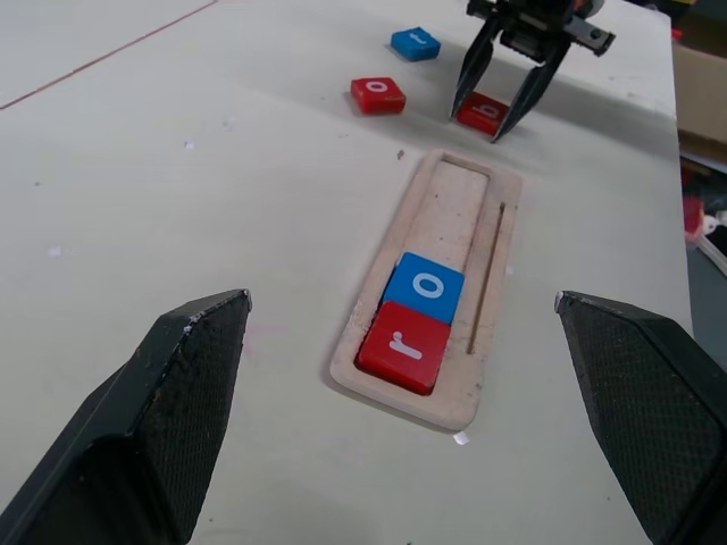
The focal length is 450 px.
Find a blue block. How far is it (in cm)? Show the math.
Pixel: (417, 43)
Endpoints: (391, 48), (438, 42)
Apparent span = sqrt((438 - 391)**2 + (48 - 42)**2) = 47 px
Physical span ~ 3.8 cm
Depth = focal length * physical span / apparent span = 450 * 3.8 / 47 = 36.4 cm
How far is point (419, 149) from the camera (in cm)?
27.6
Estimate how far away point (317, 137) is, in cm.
26.4
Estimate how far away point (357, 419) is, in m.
0.16
